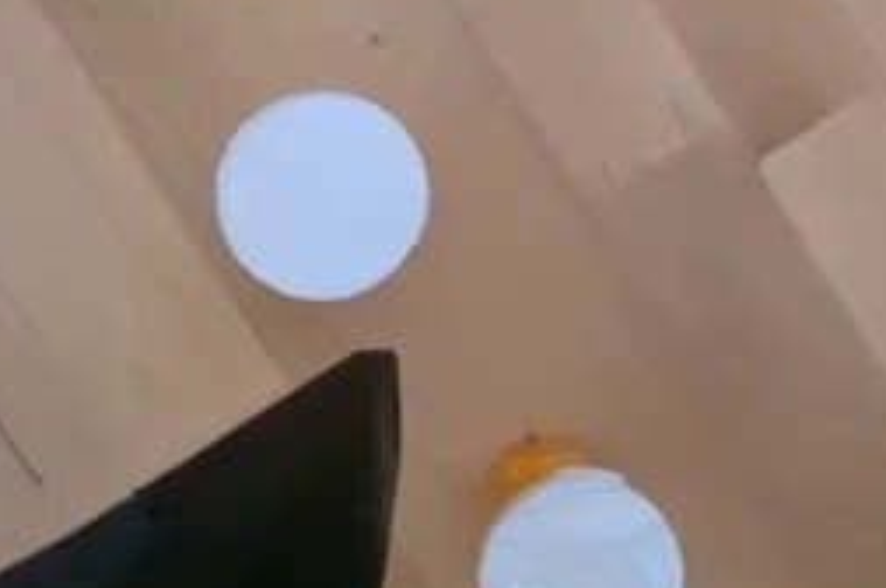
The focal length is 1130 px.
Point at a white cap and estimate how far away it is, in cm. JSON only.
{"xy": [320, 169], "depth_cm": 24.1}
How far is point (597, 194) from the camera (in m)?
0.32
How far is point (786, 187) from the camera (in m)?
0.32
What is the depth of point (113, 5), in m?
0.30
